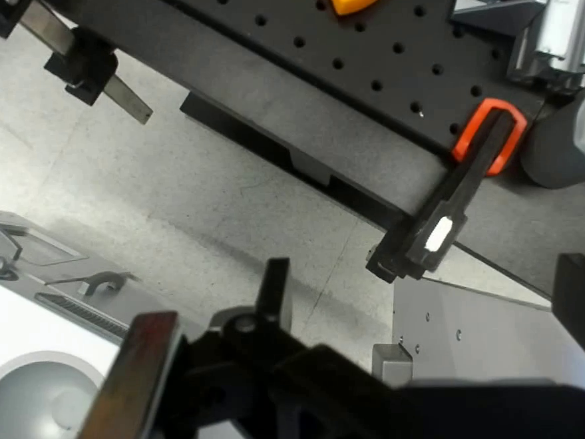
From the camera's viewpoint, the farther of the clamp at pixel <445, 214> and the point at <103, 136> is the point at <103, 136>.
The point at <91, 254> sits 97 cm from the camera.
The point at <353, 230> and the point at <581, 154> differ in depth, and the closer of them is the point at <581, 154>.
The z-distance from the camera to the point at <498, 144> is 25 cm.
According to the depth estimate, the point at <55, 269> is 75 cm from the camera.
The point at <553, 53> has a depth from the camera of 23 cm.
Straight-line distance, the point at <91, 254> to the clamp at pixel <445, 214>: 86 cm.
